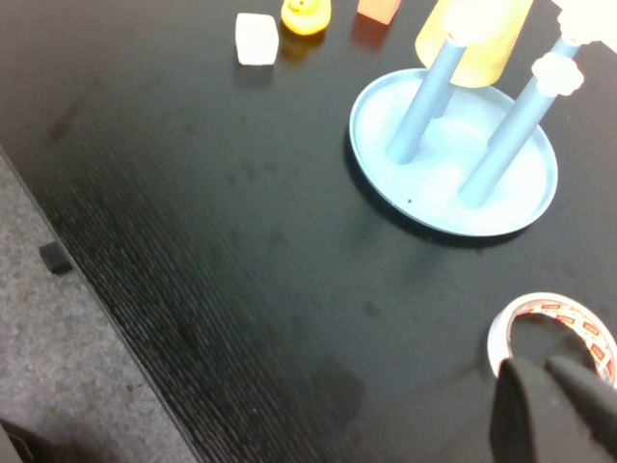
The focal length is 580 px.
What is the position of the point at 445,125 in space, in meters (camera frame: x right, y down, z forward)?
(0.132, -0.103, 0.533)

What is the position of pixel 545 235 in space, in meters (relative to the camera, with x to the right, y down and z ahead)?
(0.202, -0.002, 0.485)

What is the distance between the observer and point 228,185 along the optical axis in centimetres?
45.2

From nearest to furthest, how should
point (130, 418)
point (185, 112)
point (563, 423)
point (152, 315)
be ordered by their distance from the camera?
1. point (563, 423)
2. point (152, 315)
3. point (185, 112)
4. point (130, 418)

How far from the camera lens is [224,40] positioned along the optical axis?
1.754 ft

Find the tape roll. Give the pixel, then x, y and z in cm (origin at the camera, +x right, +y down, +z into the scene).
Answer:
(553, 333), at (18.8, 7.1, 43.7)

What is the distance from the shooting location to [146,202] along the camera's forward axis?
431mm

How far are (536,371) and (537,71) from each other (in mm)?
329

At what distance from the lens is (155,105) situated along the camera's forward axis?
48.0 cm

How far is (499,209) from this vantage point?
19.24 inches

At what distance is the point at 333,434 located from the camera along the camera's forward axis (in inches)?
14.51

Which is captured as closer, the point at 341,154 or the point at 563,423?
the point at 563,423

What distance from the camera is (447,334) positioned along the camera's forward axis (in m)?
0.420

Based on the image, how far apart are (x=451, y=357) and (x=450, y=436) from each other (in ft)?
0.179

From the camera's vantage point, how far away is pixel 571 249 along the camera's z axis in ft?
1.586

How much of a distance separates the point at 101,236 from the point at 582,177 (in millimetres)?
413

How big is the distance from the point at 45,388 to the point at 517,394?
3.233ft
